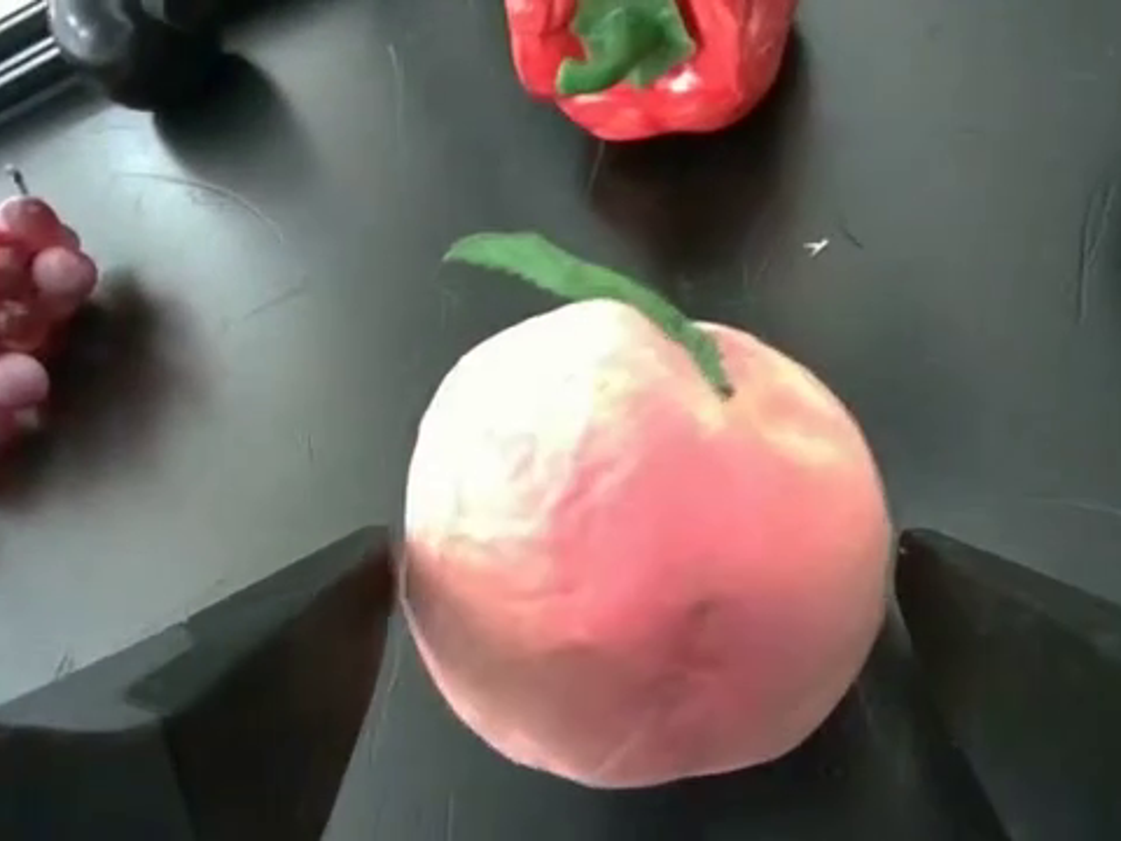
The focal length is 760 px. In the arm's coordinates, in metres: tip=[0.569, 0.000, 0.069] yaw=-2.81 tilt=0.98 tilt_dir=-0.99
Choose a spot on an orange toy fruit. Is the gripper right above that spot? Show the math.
Orange toy fruit: pixel (650, 526)
Spot straight below the gripper: (650, 559)
Offset right in the image ~ 0.006 m
Offset up in the image ~ -0.006 m, ignoring height (the point only appears above the landing spot because of the viewpoint)
Image right, in the arm's axes = (cos(yaw), sin(yaw)) = (cos(-2.81), sin(-2.81)) = (-0.946, -0.326)
Image up, in the arm's axes = (-sin(yaw), cos(yaw)) = (0.326, -0.946)
Move = offset right * image right + offset up * image up = 0.006 * (-0.946, -0.326) + (-0.006) * (0.326, -0.946) = (-0.008, 0.004) m
Goal = tip + move = (0.569, 0.000) + (-0.008, 0.004) = (0.561, 0.004) m
Distance to move = sqrt((-0.008)**2 + 0.004**2) = 0.009 m
Lined up (within 0.02 m)? 0.009 < 0.02, so yes
